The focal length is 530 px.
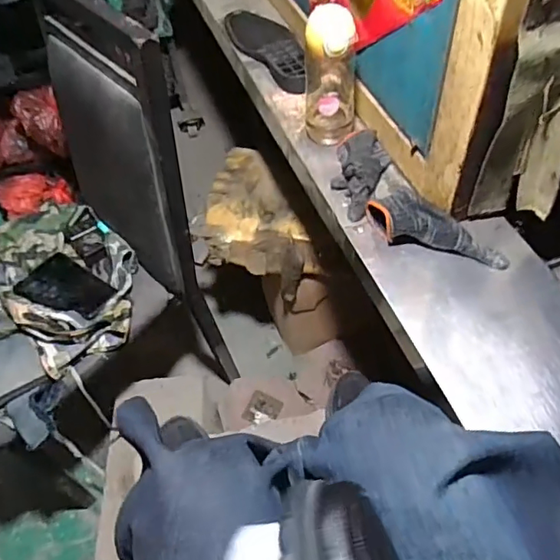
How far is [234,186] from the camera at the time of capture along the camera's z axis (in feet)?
3.93

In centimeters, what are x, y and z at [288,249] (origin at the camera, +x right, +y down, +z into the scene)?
(1.7, -6.2, 108.1)

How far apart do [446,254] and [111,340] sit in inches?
23.17

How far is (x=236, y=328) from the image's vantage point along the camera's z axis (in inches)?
58.13

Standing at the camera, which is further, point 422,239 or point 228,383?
point 228,383

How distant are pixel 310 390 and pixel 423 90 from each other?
2.618 ft

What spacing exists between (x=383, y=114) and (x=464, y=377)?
40.1 cm

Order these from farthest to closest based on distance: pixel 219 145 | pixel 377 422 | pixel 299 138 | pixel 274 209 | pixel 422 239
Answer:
pixel 219 145 > pixel 274 209 > pixel 299 138 > pixel 422 239 > pixel 377 422

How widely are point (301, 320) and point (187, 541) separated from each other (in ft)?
2.89

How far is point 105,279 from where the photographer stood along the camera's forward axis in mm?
1004

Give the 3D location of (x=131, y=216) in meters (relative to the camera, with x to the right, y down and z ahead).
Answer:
(-0.266, -0.114, 0.943)

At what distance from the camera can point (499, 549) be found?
15.14 inches

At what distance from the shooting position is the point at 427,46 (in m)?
0.61

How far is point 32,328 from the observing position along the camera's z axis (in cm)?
90.1

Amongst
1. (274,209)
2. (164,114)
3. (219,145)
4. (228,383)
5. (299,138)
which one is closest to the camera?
(164,114)

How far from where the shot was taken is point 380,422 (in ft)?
1.43

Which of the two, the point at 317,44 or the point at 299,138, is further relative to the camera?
the point at 299,138

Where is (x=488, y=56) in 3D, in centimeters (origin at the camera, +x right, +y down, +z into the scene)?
(20.3, -21.8, 51.4)

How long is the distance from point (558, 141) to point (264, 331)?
99.9 centimetres

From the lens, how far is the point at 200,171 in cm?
204.4

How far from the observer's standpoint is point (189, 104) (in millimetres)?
1937

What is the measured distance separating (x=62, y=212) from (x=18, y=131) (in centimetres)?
39.3
